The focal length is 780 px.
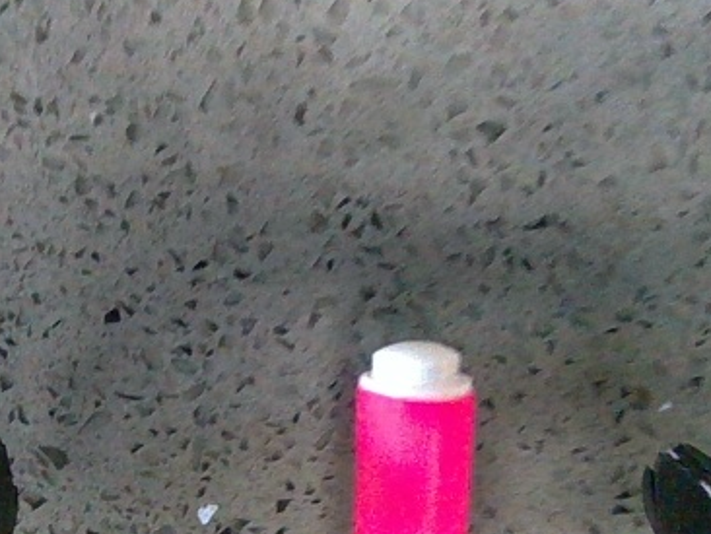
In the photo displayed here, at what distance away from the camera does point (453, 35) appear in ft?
0.366

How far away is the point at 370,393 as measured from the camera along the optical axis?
105 millimetres

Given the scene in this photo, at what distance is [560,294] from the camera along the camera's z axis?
0.116 meters

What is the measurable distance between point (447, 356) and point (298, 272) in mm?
24

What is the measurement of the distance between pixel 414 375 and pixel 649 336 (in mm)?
38

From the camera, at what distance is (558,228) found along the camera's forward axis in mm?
115

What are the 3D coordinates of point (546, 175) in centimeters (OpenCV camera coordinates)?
(2.7, -1.3, 11.5)

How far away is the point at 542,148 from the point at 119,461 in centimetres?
7.6

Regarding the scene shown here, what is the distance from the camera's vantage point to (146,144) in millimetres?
108

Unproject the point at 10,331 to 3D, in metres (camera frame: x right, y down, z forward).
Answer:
(-0.050, 0.009, 0.107)

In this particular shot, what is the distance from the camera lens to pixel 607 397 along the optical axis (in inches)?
4.62

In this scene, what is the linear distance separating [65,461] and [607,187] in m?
0.088

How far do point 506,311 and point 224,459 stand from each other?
4.6 cm

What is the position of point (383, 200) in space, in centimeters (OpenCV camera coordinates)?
(0.4, -0.9, 11.2)

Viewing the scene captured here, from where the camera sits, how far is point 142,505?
4.35 inches

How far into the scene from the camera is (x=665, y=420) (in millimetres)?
118

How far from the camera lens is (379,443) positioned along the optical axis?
0.104 meters

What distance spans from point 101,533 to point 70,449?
0.013m
